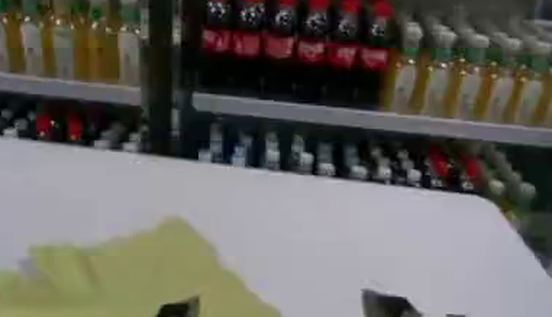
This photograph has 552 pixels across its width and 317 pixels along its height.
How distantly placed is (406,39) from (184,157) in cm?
55.5

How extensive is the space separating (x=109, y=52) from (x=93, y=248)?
2.509 feet

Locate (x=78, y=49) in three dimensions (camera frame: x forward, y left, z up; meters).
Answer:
(1.082, 0.435, 0.237)

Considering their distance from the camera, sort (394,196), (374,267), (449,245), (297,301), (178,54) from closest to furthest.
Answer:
(297,301), (374,267), (449,245), (394,196), (178,54)

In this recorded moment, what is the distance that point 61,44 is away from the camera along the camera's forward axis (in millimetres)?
1072

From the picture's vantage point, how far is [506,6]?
1350mm

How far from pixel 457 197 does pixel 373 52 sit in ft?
1.810

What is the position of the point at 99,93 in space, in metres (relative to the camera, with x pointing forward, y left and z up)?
(1.085, 0.394, 0.143)

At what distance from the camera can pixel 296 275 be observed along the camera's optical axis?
41.6 cm

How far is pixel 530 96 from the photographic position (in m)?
1.102

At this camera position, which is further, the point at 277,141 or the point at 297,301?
the point at 277,141

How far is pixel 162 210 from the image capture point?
1.618ft

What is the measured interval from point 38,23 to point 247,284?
3.005 feet

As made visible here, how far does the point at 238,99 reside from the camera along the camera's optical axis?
3.559ft

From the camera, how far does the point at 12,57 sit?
1084mm

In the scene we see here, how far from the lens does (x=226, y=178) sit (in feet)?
1.894

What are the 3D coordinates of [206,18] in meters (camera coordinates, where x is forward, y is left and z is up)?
(1.065, 0.150, 0.299)

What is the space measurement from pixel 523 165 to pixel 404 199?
2.846 feet

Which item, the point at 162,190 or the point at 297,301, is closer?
the point at 297,301

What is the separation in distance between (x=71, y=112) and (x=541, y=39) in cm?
113.2

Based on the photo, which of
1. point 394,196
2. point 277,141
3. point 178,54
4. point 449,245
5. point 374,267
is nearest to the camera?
point 374,267

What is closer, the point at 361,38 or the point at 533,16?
the point at 361,38

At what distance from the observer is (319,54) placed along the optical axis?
1078 mm
